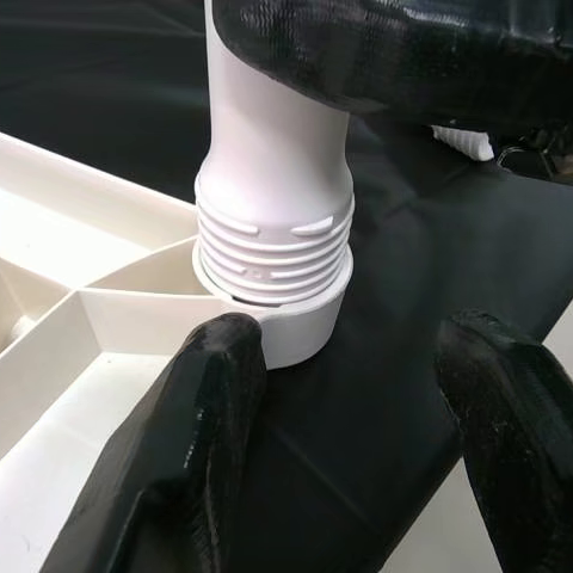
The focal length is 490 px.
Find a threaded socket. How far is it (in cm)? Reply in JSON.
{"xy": [276, 270], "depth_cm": 13.6}
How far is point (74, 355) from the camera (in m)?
0.153
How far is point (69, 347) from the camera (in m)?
0.151
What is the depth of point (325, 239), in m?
0.135
